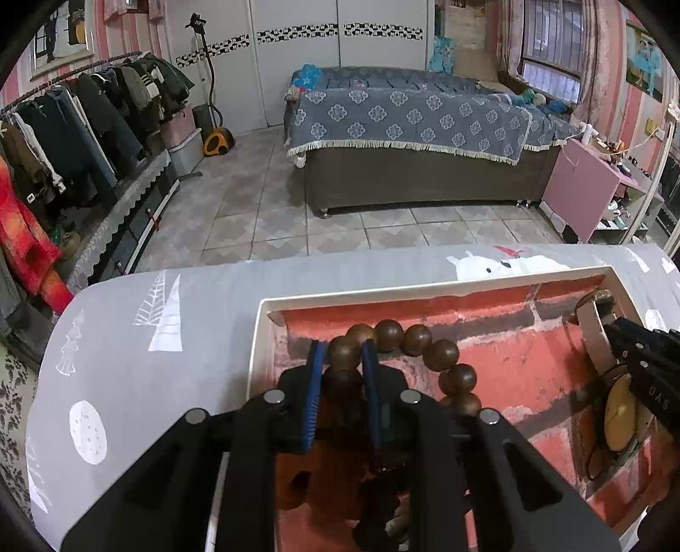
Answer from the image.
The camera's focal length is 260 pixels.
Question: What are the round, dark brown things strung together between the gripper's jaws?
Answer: Wooden-looking beads

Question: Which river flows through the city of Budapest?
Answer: The Danube

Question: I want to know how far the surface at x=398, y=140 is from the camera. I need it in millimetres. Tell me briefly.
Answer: It's 1124 mm away.

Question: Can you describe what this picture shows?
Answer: A black gripper reaches over a brick-patterned tray holding a string of brown beads on a grey tablecloth, with a bedroom containing a bed, hanging clothes and a pink cabinet behind it.

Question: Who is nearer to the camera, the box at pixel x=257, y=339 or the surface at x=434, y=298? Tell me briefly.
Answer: That's the box at pixel x=257, y=339.

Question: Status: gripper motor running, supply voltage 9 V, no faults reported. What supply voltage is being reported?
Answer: 9 V

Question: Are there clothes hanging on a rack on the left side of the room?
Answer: Yes, a row of clothes hangs on a rack on the left.

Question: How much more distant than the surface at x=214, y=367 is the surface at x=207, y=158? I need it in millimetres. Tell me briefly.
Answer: Around 2170 mm deeper.

